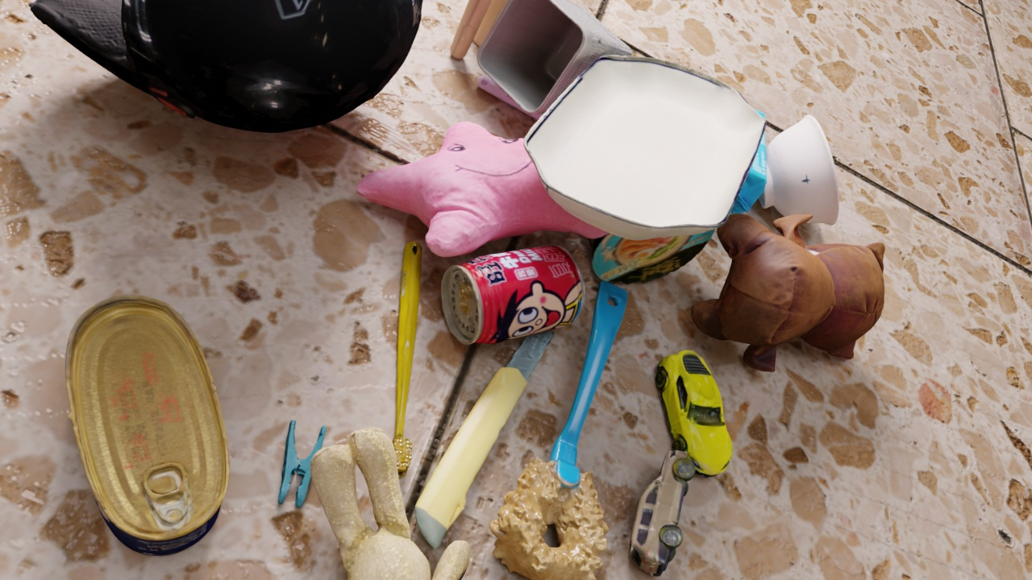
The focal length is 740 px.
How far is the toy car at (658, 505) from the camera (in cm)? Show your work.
Edge pixels: (673, 450), (649, 575)
Physical size ≈ 9.1 cm
Size in pixels = √((673 − 649)² + (575 − 450)²) = 127 px
Depth = focal length × physical size ÷ size in pixels = 740 × 9.1 ÷ 127 = 53.0 cm
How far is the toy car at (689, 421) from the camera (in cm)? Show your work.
Edge pixels: (677, 352), (711, 475)
Physical size ≈ 10.4 cm
Size in pixels = √((711 − 677)² + (475 − 352)²) = 128 px
Depth = focal length × physical size ÷ size in pixels = 740 × 10.4 ÷ 128 = 60.1 cm
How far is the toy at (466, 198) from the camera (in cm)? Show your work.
Edge pixels: (357, 186), (604, 234)
Physical size ≈ 20.7 cm
Size in pixels = √((604 − 357)² + (234 − 186)²) = 252 px
Depth = focal length × physical size ÷ size in pixels = 740 × 20.7 ÷ 252 = 60.8 cm
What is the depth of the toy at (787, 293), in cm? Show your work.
Edge pixels: (691, 307), (884, 306)
Physical size ≈ 17.5 cm
Size in pixels = √((884 − 691)² + (307 − 306)²) = 193 px
Depth = focal length × physical size ÷ size in pixels = 740 × 17.5 ÷ 193 = 67.1 cm
